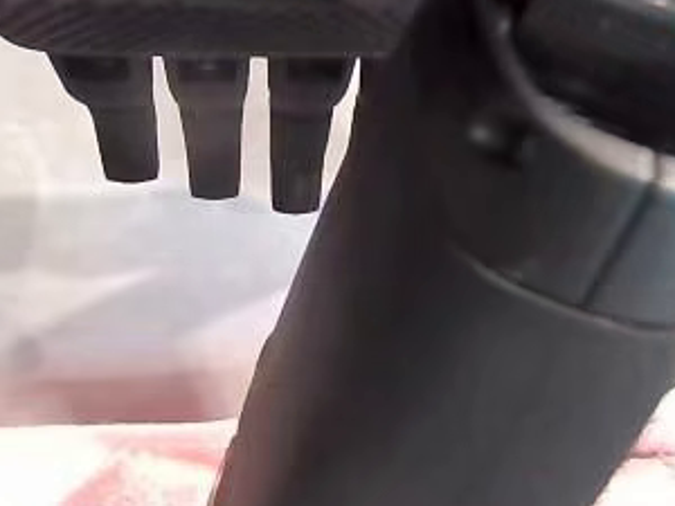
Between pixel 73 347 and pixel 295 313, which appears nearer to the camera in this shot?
pixel 295 313

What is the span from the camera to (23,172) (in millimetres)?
211

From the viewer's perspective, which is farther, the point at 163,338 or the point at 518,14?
the point at 163,338

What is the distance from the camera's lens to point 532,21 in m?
0.046

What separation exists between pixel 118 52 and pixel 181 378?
0.570 ft

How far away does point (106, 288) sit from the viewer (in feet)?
0.751

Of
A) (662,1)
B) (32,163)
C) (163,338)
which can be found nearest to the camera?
(662,1)

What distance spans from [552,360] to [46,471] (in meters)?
0.202

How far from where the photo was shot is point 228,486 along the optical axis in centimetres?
8.6

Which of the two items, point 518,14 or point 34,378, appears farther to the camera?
point 34,378

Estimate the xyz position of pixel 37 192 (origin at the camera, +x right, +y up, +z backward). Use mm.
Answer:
(-97, 20, -214)

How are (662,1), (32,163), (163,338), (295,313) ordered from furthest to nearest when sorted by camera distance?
(163,338)
(32,163)
(295,313)
(662,1)

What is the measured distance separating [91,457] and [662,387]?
19.8 centimetres

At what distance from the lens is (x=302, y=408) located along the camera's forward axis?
6.6 centimetres

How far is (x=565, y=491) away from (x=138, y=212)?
0.181 m

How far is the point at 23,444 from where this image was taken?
8.77 inches

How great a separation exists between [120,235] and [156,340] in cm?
4.1

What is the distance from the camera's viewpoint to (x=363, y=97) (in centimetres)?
6.3

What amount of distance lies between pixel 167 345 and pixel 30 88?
0.096 metres

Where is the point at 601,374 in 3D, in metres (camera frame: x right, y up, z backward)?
(0.020, -0.009, -0.053)

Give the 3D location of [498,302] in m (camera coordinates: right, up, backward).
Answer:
(0.012, -0.004, -0.050)

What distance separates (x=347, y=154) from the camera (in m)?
0.061

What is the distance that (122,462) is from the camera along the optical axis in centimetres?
21.3
